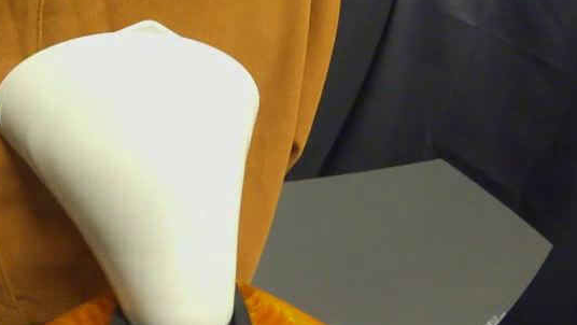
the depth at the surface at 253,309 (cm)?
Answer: 12.0 cm
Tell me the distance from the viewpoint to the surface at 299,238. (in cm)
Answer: 35.6 cm
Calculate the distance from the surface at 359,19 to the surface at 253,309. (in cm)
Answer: 93.4 cm
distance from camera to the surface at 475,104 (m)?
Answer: 0.924 m
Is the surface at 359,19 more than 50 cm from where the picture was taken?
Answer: yes
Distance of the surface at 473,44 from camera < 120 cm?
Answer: yes
